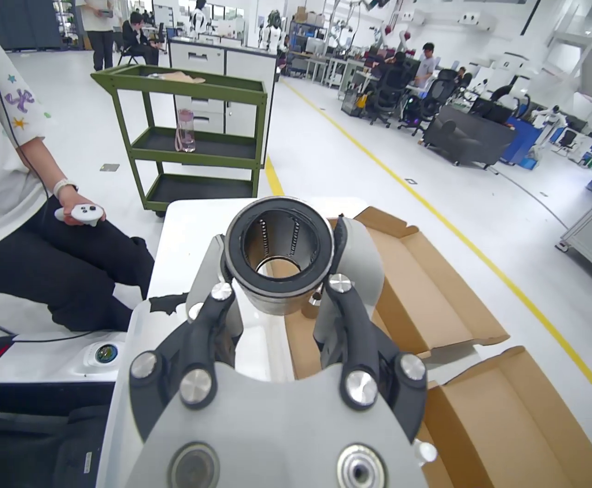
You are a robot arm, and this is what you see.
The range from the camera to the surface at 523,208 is 2.254 m.
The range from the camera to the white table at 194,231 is 0.535 m.
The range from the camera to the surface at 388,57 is 3.150 m.
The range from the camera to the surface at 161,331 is 0.336 m.
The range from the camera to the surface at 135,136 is 2.046 m.
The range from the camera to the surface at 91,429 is 0.476 m.
